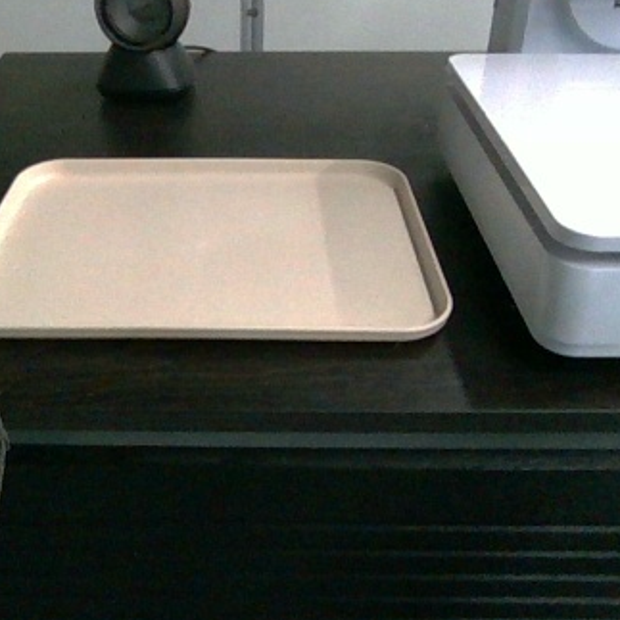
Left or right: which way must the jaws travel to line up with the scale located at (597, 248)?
That's right.
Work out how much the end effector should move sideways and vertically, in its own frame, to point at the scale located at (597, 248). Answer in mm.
Move 165 millimeters to the right and 126 millimeters down.
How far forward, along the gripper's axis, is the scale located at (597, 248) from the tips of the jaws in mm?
About 244 millimeters along the axis.
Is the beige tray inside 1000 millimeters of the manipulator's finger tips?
Yes
